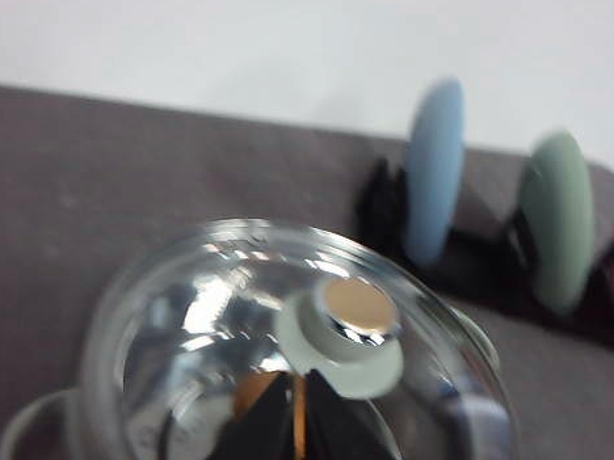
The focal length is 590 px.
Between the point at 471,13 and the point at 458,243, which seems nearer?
the point at 458,243

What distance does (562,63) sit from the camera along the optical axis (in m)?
0.939

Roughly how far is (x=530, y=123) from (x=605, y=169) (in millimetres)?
248

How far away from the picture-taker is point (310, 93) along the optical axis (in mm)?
835

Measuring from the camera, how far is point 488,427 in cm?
34.9

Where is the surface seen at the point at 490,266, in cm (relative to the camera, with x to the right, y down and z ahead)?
(22.1, 4.4, 71.9)

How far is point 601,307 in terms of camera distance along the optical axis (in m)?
0.720

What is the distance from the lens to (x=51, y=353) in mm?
446

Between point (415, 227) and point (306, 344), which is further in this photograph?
point (415, 227)

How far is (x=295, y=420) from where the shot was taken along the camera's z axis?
10.5cm

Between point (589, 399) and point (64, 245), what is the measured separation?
1.773 feet

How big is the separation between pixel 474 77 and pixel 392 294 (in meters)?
0.591

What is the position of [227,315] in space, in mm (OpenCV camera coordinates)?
(-54, 58, 403)

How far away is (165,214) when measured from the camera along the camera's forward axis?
2.021 feet

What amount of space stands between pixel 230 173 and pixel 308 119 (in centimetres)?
20.1

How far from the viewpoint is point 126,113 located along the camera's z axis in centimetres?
74.0

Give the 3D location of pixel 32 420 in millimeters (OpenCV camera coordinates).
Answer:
(-128, 89, 277)

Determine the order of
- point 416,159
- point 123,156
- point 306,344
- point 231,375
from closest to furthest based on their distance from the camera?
point 306,344
point 231,375
point 416,159
point 123,156

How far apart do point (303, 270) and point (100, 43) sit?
440 millimetres

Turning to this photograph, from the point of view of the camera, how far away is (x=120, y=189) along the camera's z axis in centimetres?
62.2

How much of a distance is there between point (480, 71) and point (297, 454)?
878 mm

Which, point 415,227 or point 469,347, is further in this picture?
point 415,227

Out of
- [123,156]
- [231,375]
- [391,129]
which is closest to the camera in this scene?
[231,375]
